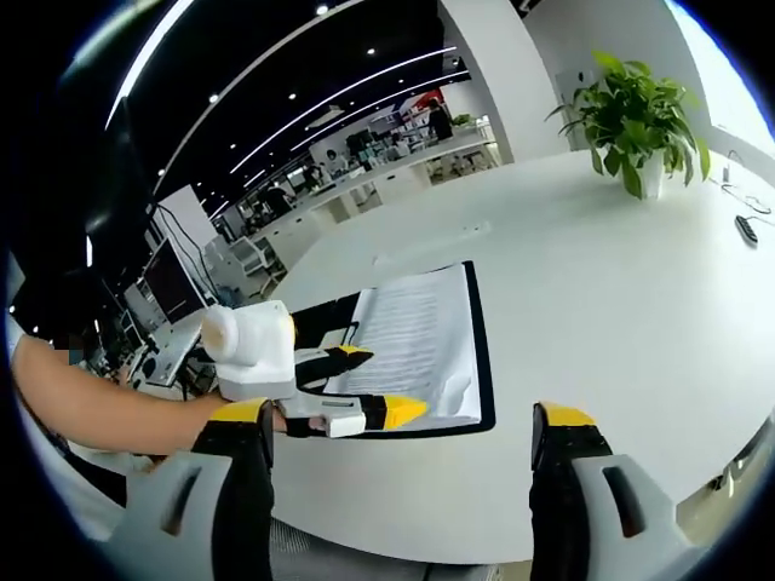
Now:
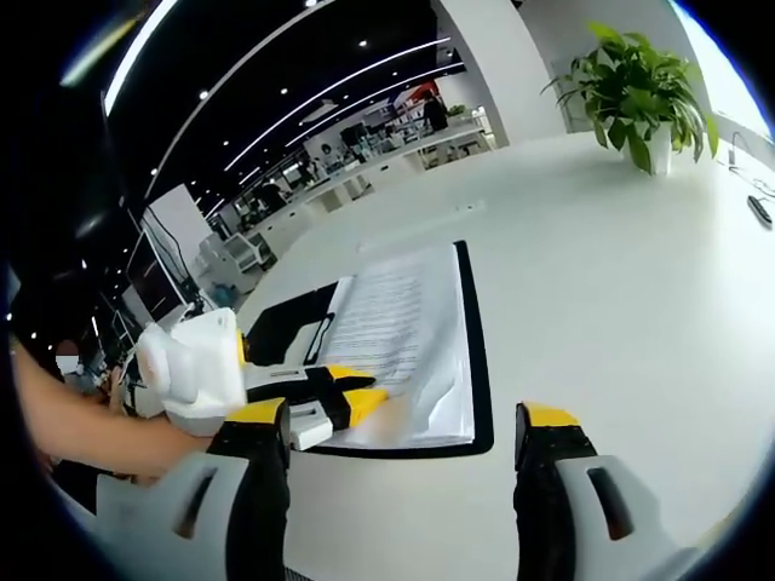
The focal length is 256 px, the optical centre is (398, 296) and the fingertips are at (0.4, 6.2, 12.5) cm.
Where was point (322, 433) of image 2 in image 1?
[354, 424]
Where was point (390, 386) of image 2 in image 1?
[411, 379]
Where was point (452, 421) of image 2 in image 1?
[464, 406]
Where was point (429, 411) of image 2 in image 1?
[446, 399]
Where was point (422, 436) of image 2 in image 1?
[439, 418]
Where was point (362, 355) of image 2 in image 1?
[387, 355]
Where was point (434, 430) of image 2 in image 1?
[449, 413]
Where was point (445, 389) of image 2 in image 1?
[462, 384]
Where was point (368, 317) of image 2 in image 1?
[390, 325]
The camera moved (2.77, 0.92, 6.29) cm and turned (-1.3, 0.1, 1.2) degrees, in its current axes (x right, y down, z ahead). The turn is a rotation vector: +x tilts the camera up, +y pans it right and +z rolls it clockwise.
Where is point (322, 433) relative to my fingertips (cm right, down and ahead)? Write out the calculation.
Match in image 1: (354, 424)
Lens distortion: too large to triangulate
Depth ≈ 16.5 cm
Right of the camera ≈ -5.6 cm
Down from the camera ≈ 10.3 cm
Offset = (right, down, depth) − fingertips = (-5.6, 10.3, 16.5) − (0.4, 6.2, 12.5) = (-6.0, 4.1, 4.0) cm
Between the fingers? no
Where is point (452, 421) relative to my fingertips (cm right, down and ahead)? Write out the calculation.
Match in image 1: (464, 406)
Lens distortion: small
Without the rotation = (464, 406) rotated by (1.3, -0.1, -1.2) degrees = (465, 398)
Parallax in y = 398 − 421 = -23 px
Pixels from centre = 398 − 296 = 102 px
Depth = (focal length × move down − pixels from centre × move ahead) ÷ parallax = (256 × 0.92 − 102 × 6.29) ÷ (-23) = (235.52 − 641.58) ÷ (-23) = -406.06 ÷ (-23) = 17.7 cm
Right of the camera ≈ 4.2 cm
Down from the camera ≈ 9.7 cm
Offset = (right, down, depth) − fingertips = (4.2, 9.7, 17.7) − (0.4, 6.2, 12.5) = (3.8, 3.5, 5.2) cm
Between the fingers? no
